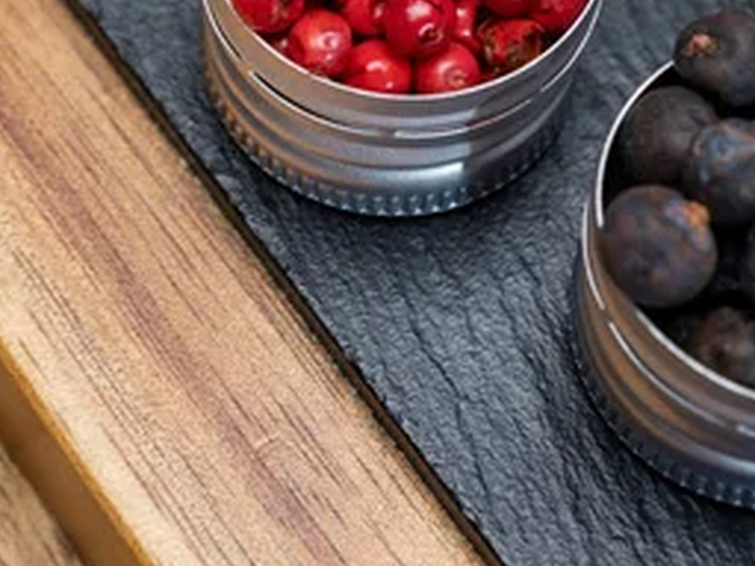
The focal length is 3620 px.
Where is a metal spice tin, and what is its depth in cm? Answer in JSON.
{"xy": [381, 125], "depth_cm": 30.3}
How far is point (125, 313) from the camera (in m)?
0.312
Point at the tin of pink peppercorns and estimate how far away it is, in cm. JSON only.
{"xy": [417, 7], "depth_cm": 30.1}
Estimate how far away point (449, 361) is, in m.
0.312
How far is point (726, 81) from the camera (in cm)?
29.4
